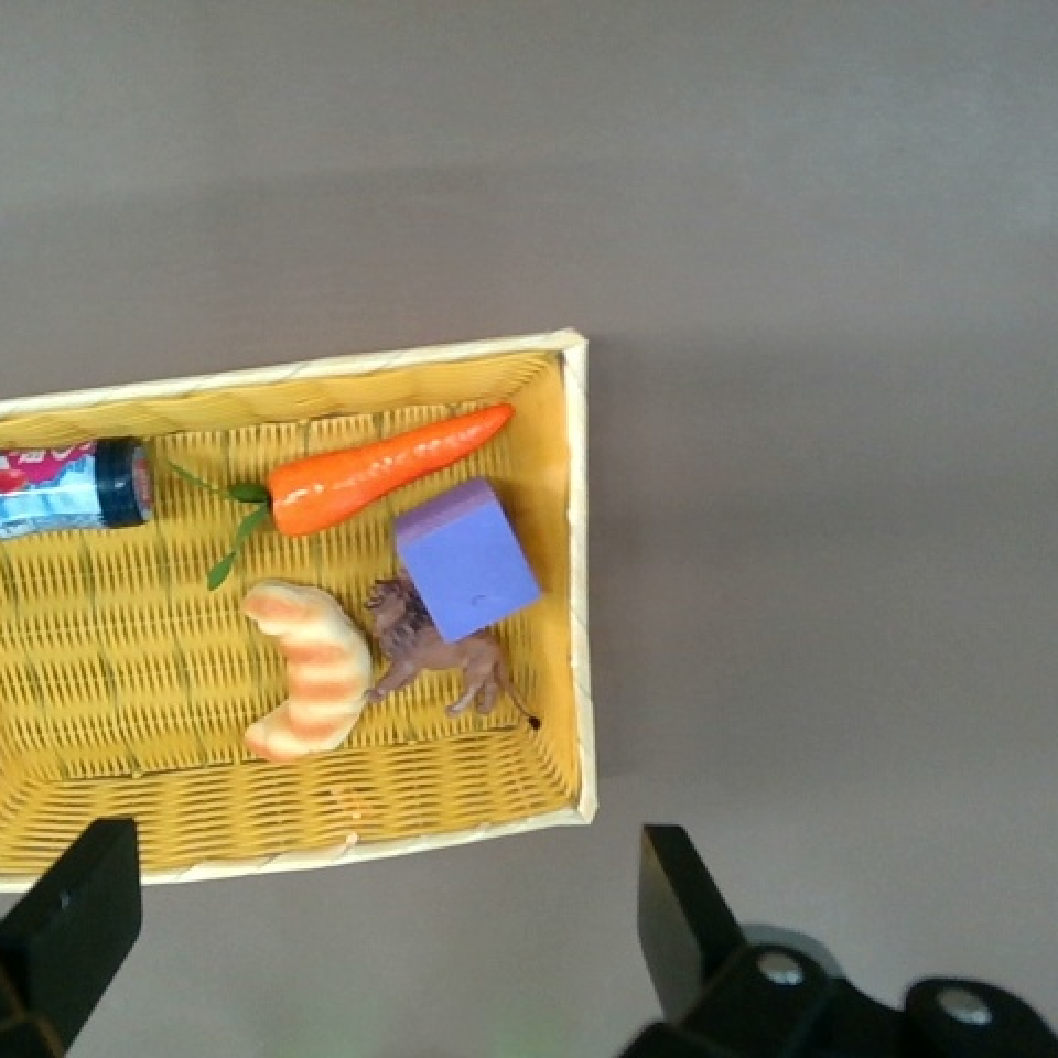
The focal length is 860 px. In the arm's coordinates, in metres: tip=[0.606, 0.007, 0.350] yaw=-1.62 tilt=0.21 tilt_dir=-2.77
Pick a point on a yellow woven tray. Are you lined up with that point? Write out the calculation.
Yellow woven tray: at (65, 682)
Going straight down, the gripper lands at: (378, 468)
Offset right in the image ≈ -0.196 m
Offset up in the image ≈ -0.136 m
Image right, in the arm's axes = (cos(yaw), sin(yaw)) = (cos(-1.62), sin(-1.62)) = (-0.049, -0.999)
Image up, in the arm's axes = (-sin(yaw), cos(yaw)) = (0.999, -0.049)
Move = offset right × image right + offset up × image up = -0.196 × (-0.049, -0.999) + (-0.136) × (0.999, -0.049) = (-0.126, 0.202) m
Target = tip + move = (0.606, 0.007) + (-0.126, 0.202) = (0.480, 0.209) m
Length of the move = √((-0.126)² + 0.202²) = 0.238 m
Lined up (within 0.02 m)? 0.238 ≥ 0.02, so no
